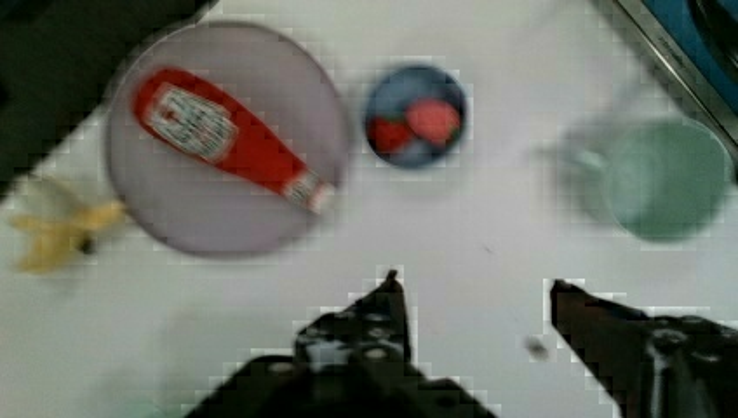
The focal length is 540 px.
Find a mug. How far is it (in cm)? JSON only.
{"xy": [665, 178], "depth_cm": 58.1}
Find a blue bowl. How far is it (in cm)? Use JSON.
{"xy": [404, 87], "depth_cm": 58.8}
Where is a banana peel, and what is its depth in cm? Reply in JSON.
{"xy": [56, 235], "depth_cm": 55.6}
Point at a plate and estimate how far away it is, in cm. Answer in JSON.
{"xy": [199, 213], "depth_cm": 57.9}
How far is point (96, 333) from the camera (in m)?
0.59
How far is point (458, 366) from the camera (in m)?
0.58
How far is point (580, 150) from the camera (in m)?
0.59
